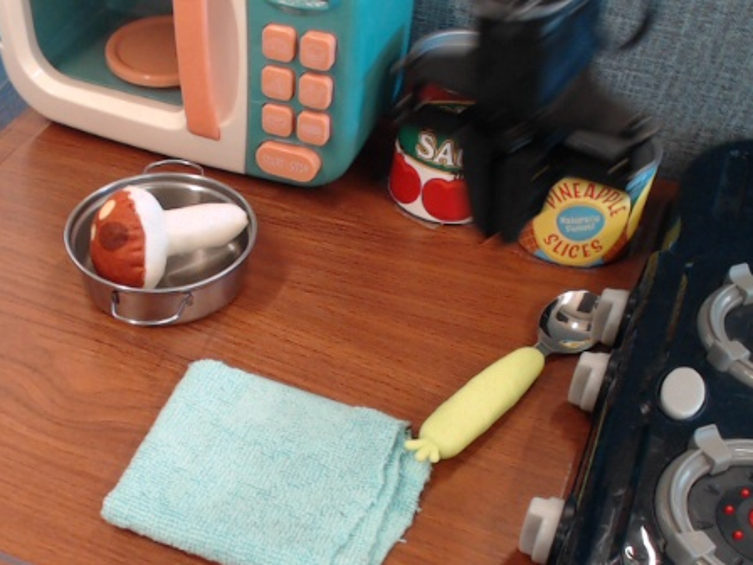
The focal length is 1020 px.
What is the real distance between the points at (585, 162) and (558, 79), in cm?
3.3
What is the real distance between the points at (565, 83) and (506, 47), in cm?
3.2
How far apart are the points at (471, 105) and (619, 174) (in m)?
0.061
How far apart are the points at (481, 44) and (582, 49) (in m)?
0.041
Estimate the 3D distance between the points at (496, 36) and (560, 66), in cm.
2.7
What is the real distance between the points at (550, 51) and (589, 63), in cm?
4.1
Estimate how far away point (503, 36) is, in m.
0.359
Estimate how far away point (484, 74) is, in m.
0.376
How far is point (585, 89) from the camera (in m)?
0.382
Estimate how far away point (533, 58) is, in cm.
35.7
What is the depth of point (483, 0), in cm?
35.0
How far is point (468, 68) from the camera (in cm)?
40.2
